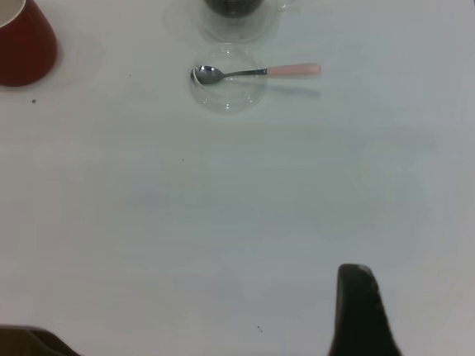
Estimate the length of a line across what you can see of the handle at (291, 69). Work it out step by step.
True size ~ 6.0 cm
Endpoints: (267, 71), (320, 68)
Size in the image = sqrt((320 - 267)**2 + (71 - 68)**2) = 53 px
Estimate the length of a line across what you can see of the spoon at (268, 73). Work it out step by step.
True size ~ 14.3 cm
Endpoints: (190, 75), (319, 73)
Size in the image = sqrt((319 - 190)**2 + (75 - 73)**2) = 129 px
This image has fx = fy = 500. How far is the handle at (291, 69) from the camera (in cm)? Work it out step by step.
Depth = focal length * true size / size in the image = 500 * 6.0 / 53 = 56.6 cm
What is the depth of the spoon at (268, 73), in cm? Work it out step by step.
Depth = focal length * true size / size in the image = 500 * 14.3 / 129 = 55.4 cm
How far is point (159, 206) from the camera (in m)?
0.49
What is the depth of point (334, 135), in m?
0.53
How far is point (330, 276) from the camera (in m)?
0.46
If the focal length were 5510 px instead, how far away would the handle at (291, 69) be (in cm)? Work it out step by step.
Depth = focal length * true size / size in the image = 5510 * 6.0 / 53 = 623.8 cm
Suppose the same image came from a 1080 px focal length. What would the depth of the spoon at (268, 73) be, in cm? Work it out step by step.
Depth = focal length * true size / size in the image = 1080 * 14.3 / 129 = 119.7 cm
